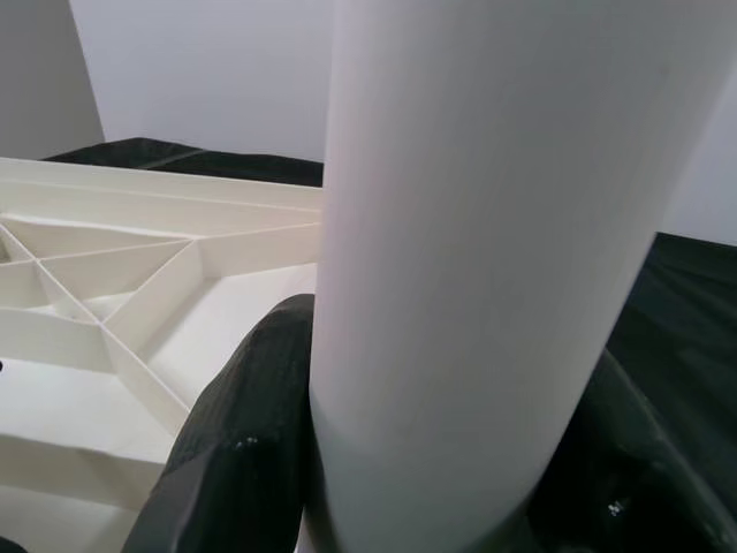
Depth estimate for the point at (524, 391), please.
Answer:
0.053 metres
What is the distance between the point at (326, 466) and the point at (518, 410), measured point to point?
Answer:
0.026 metres
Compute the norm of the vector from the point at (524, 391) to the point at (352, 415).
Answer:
0.021 metres
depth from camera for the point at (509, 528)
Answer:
0.062 metres
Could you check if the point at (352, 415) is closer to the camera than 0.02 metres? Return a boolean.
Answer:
False
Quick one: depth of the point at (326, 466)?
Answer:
0.061 metres
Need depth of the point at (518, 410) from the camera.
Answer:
0.054 metres
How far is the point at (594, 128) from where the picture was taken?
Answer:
0.050 metres
